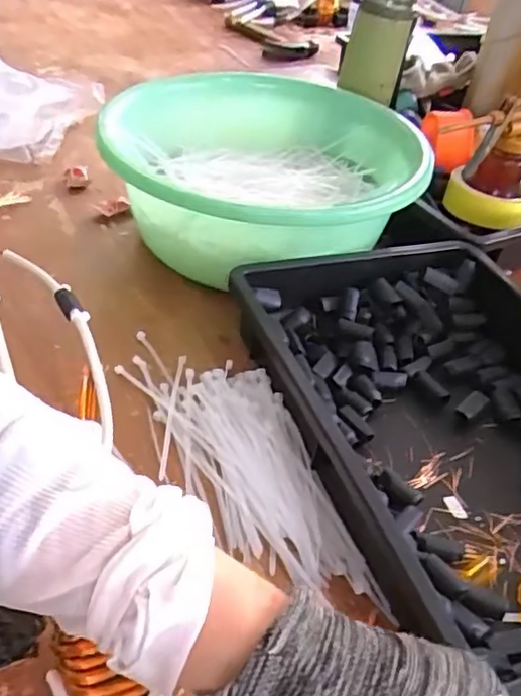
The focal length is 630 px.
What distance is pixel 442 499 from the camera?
1.442 ft

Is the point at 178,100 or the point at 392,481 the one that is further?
the point at 178,100

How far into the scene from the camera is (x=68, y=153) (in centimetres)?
76.7

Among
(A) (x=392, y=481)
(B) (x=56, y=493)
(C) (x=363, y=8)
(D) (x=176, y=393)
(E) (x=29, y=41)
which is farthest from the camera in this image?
(E) (x=29, y=41)

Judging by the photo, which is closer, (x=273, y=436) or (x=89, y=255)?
(x=273, y=436)

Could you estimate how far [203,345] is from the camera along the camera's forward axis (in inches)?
21.79

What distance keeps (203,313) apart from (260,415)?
0.468 feet

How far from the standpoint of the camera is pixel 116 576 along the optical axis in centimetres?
20.6

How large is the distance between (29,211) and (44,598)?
53.7 centimetres

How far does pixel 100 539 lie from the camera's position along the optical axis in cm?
21.5

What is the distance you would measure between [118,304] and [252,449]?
0.23 m

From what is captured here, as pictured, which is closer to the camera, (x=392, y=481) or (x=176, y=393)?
(x=392, y=481)

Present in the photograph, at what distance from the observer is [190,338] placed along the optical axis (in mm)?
558

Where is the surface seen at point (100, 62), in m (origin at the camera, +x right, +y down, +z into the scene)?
(-0.259, -0.459, 1.031)

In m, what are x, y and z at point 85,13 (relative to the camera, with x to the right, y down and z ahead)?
(-0.327, -0.619, 1.194)

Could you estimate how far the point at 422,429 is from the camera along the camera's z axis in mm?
490

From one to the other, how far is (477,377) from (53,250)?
1.376 ft

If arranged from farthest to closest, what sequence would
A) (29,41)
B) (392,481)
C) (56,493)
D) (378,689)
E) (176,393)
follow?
(29,41) > (176,393) > (392,481) > (56,493) > (378,689)

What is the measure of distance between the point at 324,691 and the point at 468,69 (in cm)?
92.7

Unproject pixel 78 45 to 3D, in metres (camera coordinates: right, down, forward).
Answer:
(-0.307, -0.505, 1.074)

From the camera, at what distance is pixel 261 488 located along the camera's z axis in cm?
41.2

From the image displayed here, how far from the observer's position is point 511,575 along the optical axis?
398 millimetres

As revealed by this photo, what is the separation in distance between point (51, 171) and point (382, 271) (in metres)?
0.41
